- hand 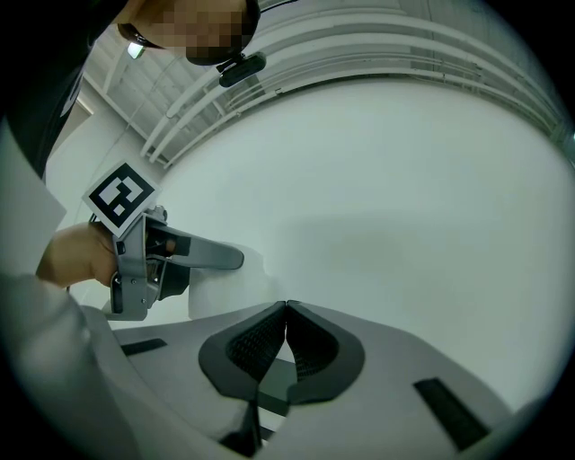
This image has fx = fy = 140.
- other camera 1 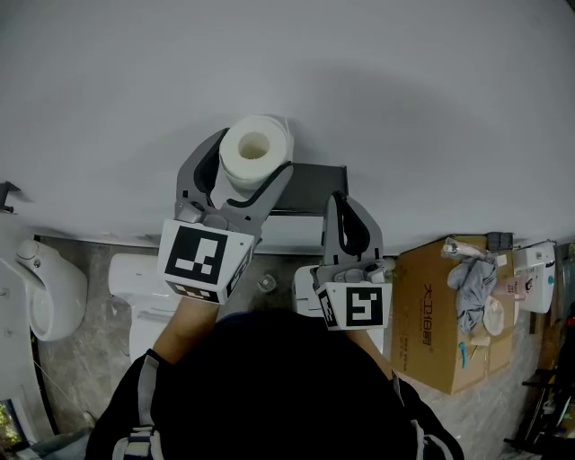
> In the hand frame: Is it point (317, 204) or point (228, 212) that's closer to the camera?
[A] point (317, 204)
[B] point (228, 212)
[A]
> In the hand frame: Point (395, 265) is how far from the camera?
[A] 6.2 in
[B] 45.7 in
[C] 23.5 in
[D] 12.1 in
[A]
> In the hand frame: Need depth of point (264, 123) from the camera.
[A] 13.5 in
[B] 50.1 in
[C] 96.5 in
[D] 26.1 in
[D]
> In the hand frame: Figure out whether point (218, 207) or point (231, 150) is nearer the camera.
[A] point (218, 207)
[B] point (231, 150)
[A]
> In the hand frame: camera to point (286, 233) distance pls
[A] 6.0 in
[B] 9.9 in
[B]
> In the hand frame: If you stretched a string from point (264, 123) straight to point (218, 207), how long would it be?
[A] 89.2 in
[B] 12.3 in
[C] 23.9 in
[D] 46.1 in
[C]
